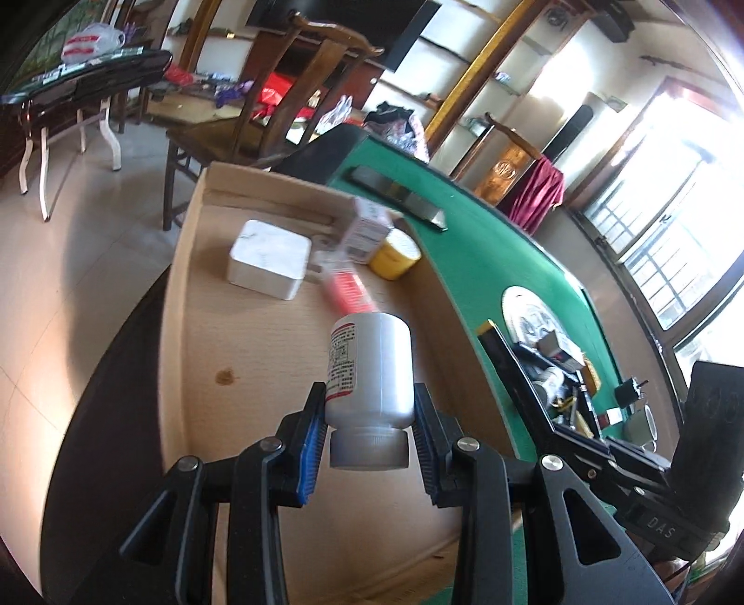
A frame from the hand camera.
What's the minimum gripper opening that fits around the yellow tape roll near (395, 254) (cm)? Something like 3.4 cm.
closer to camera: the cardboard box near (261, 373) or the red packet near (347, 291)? I'd say the cardboard box.
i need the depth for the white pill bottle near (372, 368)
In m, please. Around 0.100 m.
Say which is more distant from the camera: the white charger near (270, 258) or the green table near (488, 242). That would be the green table.
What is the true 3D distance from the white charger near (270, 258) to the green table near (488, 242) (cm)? I'd say 44.5 cm.
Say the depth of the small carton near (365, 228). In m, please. Roughly 0.232 m.
